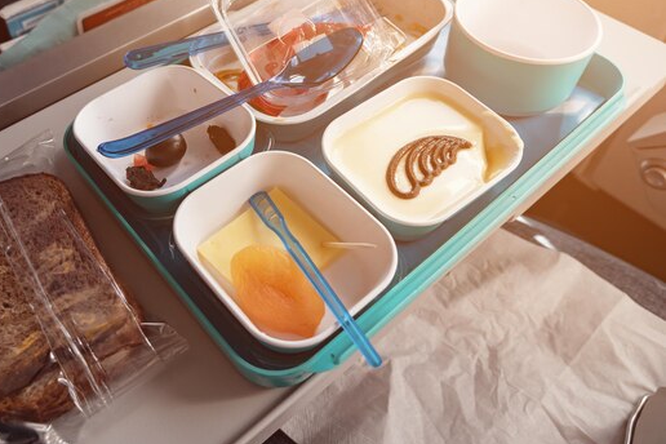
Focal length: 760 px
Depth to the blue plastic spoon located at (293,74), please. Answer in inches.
About 16.8 in
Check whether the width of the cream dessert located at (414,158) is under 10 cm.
Yes
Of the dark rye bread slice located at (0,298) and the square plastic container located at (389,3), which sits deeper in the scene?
The square plastic container
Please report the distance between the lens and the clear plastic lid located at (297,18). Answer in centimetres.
About 46.0 cm
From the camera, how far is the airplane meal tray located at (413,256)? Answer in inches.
About 14.9 in
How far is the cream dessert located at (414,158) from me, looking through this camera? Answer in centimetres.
About 40.1 cm
